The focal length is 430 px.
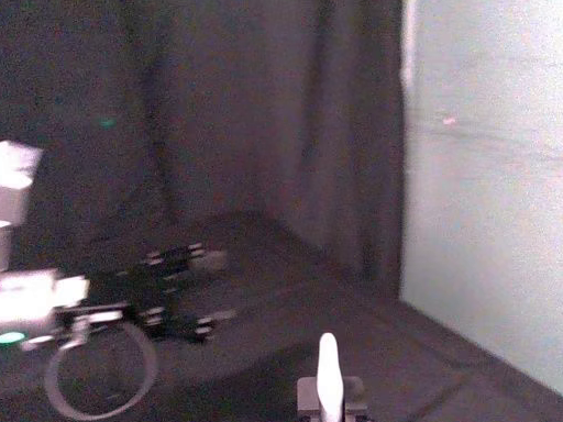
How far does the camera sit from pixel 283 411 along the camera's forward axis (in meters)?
0.41

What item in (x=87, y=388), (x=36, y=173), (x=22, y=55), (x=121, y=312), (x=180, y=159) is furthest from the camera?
(x=180, y=159)

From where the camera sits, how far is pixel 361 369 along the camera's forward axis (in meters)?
0.45

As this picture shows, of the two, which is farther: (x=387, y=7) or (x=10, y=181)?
(x=387, y=7)

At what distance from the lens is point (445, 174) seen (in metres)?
0.83

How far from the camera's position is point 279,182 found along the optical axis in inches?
36.14

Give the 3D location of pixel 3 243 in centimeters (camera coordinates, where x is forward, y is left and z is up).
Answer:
(32.3, 20.3, -2.4)

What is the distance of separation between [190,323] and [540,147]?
598 mm

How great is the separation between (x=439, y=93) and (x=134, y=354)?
67.8cm

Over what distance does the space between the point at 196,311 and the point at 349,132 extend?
0.49m

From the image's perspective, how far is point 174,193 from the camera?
867 mm

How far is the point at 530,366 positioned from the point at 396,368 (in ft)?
1.54

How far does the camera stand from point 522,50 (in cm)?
65.6

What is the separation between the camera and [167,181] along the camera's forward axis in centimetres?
85.4

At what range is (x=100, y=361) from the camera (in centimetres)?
49.2

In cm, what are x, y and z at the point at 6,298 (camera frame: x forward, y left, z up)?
(35.9, 22.5, -7.2)

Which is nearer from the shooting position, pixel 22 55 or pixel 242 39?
pixel 22 55

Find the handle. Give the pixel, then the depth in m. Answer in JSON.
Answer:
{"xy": [328, 397], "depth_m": 0.138}
